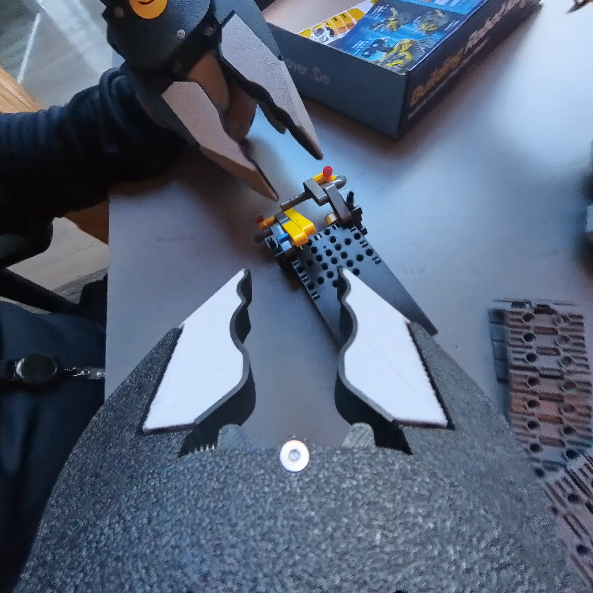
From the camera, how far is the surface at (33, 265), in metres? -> 1.356
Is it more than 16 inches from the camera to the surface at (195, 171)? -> No.
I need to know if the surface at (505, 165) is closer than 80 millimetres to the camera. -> No.
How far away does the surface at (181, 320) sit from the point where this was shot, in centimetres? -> 22.2
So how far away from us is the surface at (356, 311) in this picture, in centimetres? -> 10.1
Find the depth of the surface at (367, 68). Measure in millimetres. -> 200
